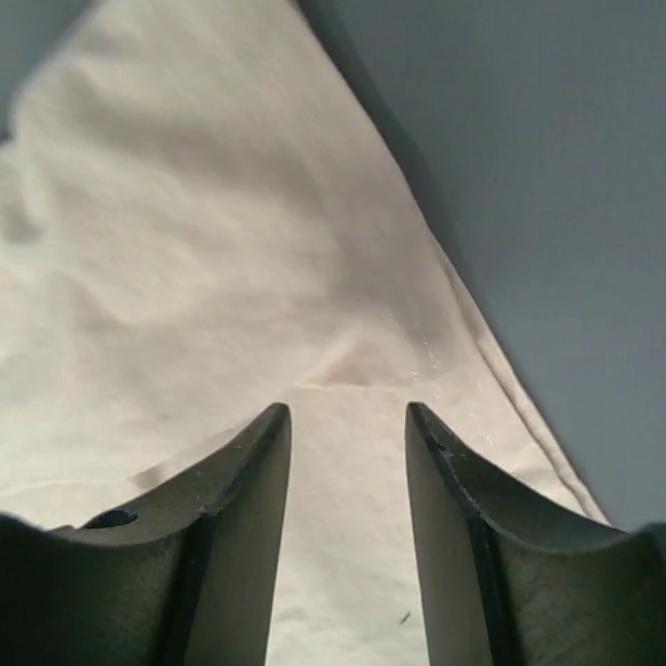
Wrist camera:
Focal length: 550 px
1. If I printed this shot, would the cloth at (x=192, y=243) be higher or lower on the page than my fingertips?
Higher.
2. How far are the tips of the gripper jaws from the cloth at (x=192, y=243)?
73 mm.
